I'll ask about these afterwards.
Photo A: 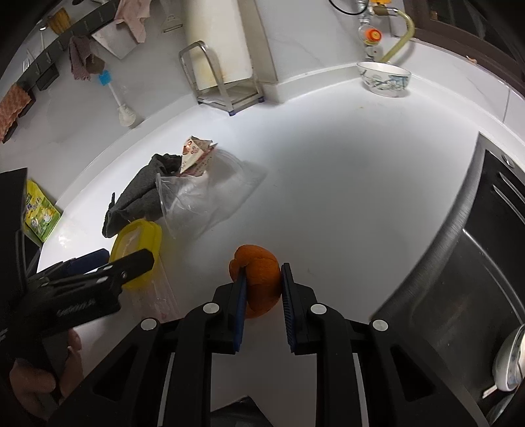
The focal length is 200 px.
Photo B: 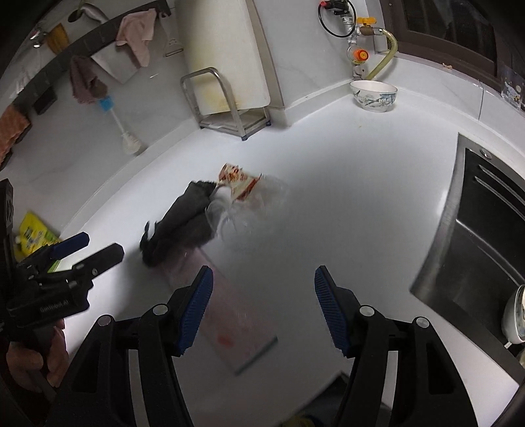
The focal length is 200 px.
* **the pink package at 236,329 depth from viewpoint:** 172 mm
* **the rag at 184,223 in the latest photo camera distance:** 236 mm
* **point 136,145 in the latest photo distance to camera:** 418 mm
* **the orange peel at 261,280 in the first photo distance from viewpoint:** 103 mm
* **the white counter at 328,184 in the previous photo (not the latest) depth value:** 189 mm
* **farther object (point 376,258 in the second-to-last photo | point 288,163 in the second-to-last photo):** point 288,163 in the second-to-last photo
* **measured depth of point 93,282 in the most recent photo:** 258 mm
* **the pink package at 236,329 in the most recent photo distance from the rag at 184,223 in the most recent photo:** 138 mm
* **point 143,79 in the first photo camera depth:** 345 mm
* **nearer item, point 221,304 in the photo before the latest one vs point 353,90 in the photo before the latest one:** point 221,304 in the photo before the latest one
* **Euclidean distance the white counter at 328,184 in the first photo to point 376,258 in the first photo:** 87 mm
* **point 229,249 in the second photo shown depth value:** 233 mm
